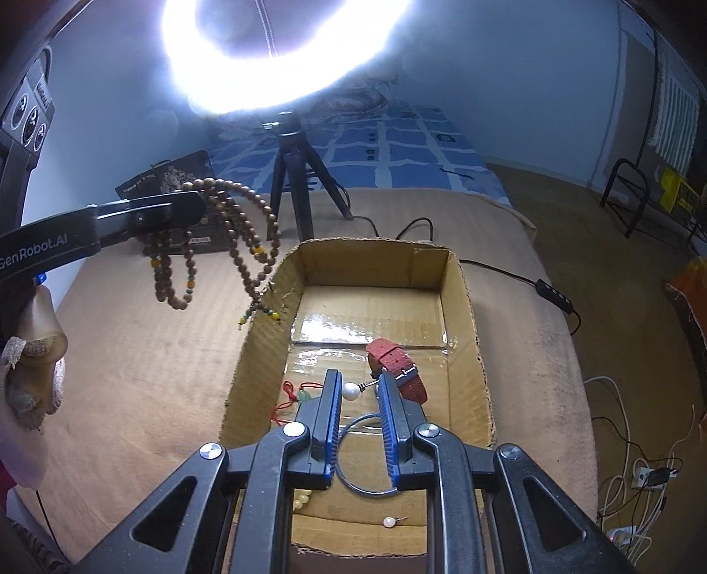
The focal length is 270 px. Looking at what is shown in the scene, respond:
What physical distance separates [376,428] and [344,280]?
163 mm

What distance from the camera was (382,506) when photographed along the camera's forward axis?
6.55 inches

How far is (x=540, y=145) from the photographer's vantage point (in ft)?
3.733

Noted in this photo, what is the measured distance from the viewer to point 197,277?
0.350 meters

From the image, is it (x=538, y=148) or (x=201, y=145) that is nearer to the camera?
(x=201, y=145)

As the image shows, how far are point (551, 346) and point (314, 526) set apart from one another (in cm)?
29.3

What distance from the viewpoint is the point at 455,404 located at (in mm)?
207

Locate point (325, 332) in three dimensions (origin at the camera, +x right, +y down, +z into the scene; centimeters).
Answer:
(-3.0, 2.6, 26.9)

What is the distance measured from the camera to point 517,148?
1207 mm

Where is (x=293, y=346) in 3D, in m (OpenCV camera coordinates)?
(-0.062, 0.039, 0.263)

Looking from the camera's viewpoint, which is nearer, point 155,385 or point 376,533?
point 376,533

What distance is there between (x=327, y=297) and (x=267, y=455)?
24.1 centimetres

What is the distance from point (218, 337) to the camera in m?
0.283

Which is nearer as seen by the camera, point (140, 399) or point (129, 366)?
point (140, 399)

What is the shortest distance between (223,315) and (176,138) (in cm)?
88.7

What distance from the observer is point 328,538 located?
12.7 cm

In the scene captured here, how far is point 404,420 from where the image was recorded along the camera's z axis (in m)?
0.082
